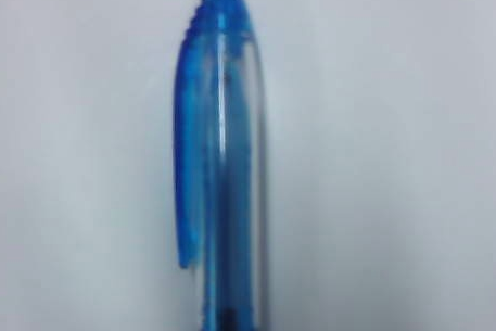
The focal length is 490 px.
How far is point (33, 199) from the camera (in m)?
0.10
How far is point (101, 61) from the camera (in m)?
0.10
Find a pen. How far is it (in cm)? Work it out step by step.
Position in the image: (217, 110)
Edges: (177, 236), (261, 236)
Span in pixels = 261 − 177 = 84 px
Physical span ≈ 1.6 cm
Depth = focal length × physical span ÷ span in pixels = 490 × 1.6 ÷ 84 = 9.3 cm
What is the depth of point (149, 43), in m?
0.09
